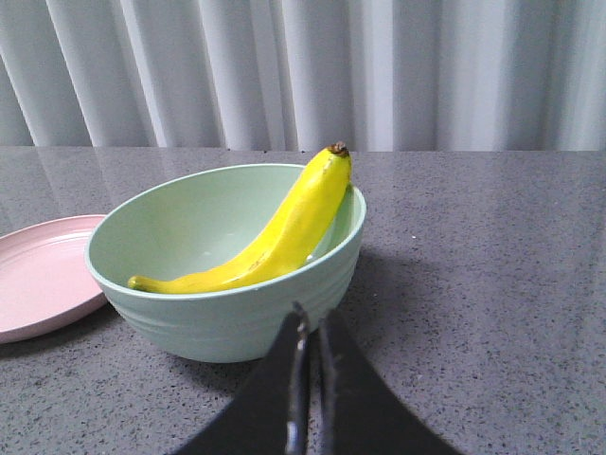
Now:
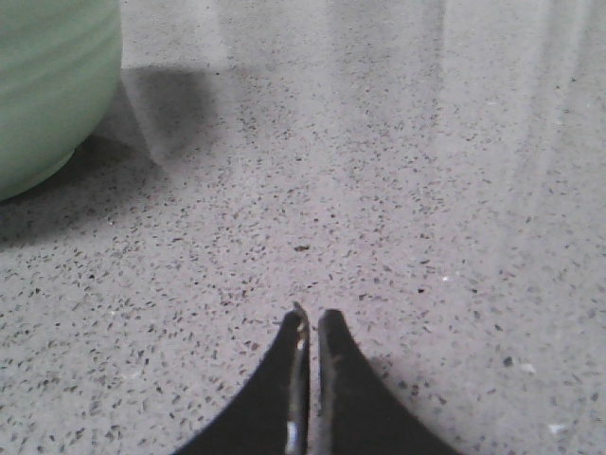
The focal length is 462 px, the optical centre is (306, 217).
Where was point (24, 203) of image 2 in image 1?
hidden
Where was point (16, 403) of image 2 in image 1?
out of view
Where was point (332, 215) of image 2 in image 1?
[504, 445]
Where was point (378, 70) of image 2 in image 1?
[546, 295]
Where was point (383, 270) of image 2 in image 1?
out of view
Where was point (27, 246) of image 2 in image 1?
hidden
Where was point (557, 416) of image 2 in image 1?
out of view
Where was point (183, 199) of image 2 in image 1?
hidden
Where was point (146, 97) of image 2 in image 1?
hidden
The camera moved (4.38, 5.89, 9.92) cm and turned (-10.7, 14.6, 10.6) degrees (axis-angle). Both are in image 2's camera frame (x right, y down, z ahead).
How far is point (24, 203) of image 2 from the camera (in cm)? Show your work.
Same point in image 1: hidden, so can't triangulate
Depth by eye: about 23.4 cm
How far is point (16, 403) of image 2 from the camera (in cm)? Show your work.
Same point in image 1: out of view, so can't triangulate
Depth by eye: about 14.6 cm
